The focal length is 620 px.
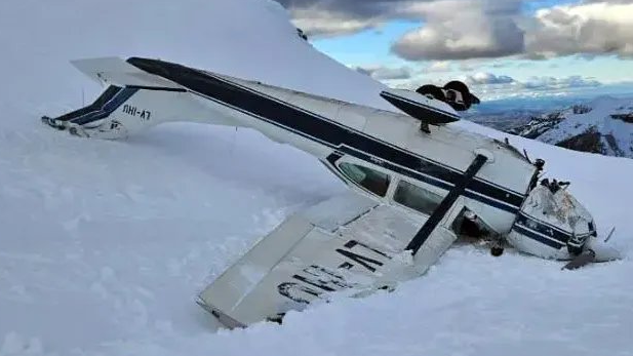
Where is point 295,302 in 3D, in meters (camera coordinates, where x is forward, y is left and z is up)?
(7.86, 0.26, -1.59)

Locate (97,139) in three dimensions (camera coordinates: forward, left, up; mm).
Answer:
(14415, 4864, 858)

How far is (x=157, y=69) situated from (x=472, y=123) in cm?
1662

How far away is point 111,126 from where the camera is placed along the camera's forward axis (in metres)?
14.4

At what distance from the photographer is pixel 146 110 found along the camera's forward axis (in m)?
13.9

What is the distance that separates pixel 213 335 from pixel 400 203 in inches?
192

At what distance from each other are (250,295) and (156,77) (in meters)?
7.26

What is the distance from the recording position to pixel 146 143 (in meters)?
14.8

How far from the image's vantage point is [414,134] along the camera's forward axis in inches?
450

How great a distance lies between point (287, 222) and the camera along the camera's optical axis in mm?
9690

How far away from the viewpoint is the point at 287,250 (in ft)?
29.3

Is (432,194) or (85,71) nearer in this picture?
(432,194)

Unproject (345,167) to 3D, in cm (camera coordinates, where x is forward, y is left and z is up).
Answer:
(1166, -55, 19)

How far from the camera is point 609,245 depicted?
10996 millimetres

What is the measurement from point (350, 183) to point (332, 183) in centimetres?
289

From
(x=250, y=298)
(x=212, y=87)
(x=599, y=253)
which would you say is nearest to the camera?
(x=250, y=298)

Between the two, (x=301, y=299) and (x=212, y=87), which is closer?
(x=301, y=299)

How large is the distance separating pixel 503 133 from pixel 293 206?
15.9 m

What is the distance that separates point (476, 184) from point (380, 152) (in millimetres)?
1872

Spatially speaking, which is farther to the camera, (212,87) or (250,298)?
(212,87)

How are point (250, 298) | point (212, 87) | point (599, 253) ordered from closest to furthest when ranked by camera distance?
point (250, 298) < point (599, 253) < point (212, 87)

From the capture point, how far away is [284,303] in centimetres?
780

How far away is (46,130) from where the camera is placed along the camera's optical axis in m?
14.6
